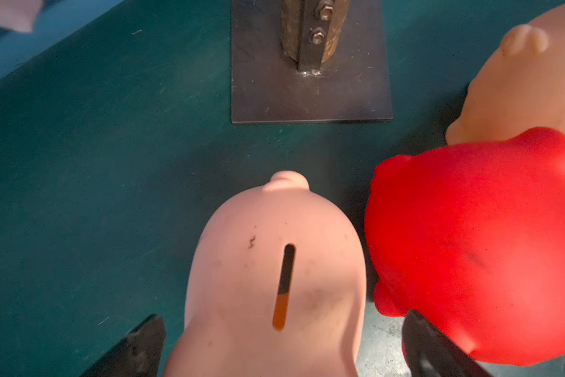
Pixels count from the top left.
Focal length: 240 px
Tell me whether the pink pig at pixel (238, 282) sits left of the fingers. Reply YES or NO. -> YES
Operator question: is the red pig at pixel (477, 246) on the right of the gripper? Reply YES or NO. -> YES
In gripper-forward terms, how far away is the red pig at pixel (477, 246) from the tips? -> around 1.9 cm
